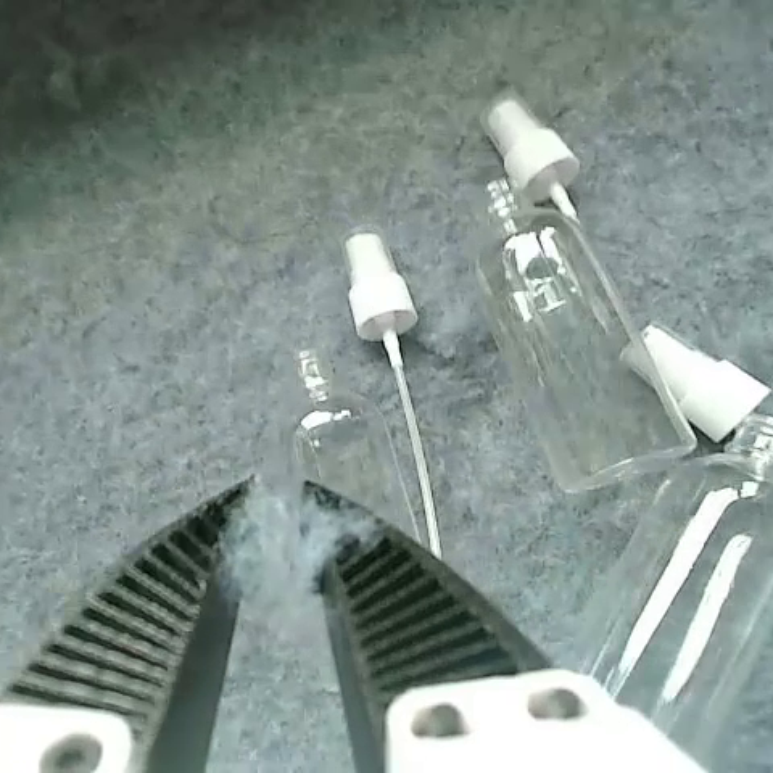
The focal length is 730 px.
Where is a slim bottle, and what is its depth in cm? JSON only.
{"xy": [337, 446], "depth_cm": 26.9}
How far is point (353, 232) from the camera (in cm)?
29.3
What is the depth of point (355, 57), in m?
0.319
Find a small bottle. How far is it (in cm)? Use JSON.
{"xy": [606, 427], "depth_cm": 25.1}
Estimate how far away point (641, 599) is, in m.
0.234
